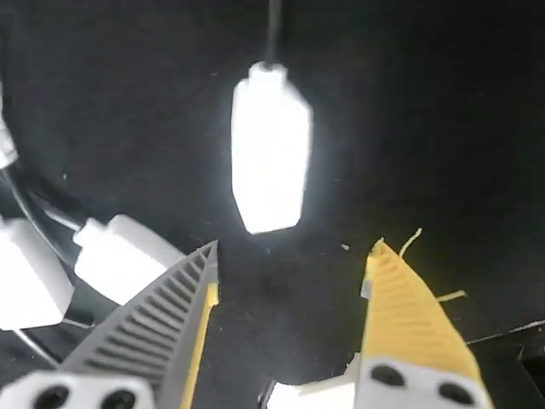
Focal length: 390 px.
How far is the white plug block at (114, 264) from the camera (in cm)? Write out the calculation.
Actual span ~ 3.3 cm
Edge pixels: (95, 289), (144, 226)
Span in pixels = sqrt((144 - 95)**2 + (289 - 226)**2) = 80 px
Distance = focal length * actual span / span in pixels = 390 * 3.3 / 80 = 16.1 cm
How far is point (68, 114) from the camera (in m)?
0.139
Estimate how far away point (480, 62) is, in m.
0.141
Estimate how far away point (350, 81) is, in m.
0.141
